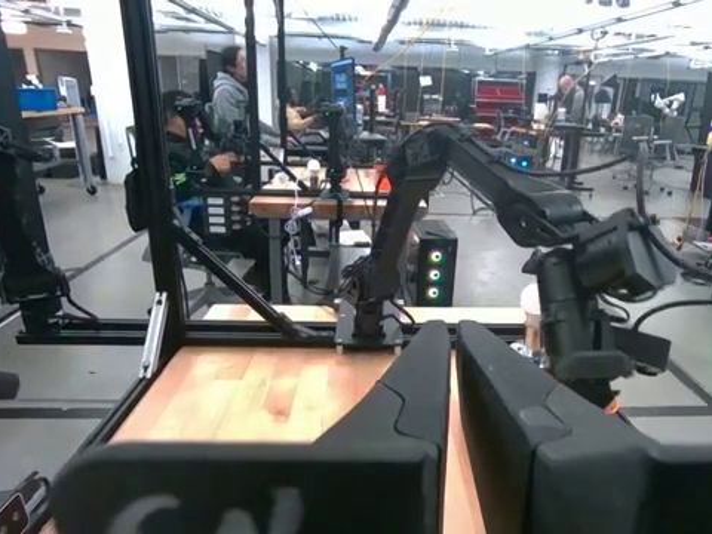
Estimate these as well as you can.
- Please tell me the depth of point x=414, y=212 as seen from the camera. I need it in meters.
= 0.74
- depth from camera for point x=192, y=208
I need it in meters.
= 2.38
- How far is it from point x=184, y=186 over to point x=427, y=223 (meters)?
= 1.73
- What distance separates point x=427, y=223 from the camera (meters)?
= 3.44
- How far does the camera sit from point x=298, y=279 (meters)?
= 2.63
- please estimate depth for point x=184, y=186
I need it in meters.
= 2.34
